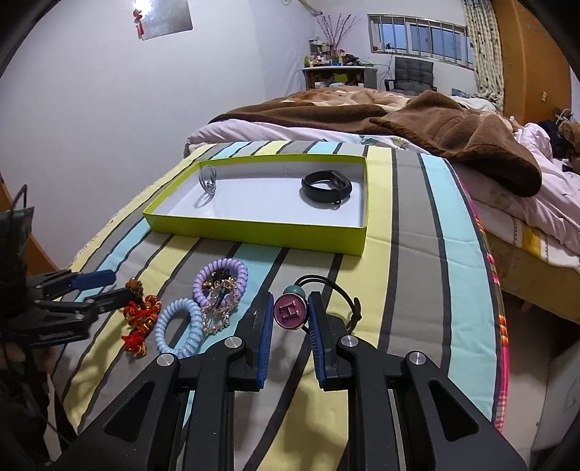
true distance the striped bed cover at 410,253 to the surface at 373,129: 50.5 cm
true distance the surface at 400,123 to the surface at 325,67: 203.3 cm
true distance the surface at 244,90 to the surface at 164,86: 70.1 cm
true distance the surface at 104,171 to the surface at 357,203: 134.2 cm
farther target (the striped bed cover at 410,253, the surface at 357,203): The surface at 357,203
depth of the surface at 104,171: 89.0 cm
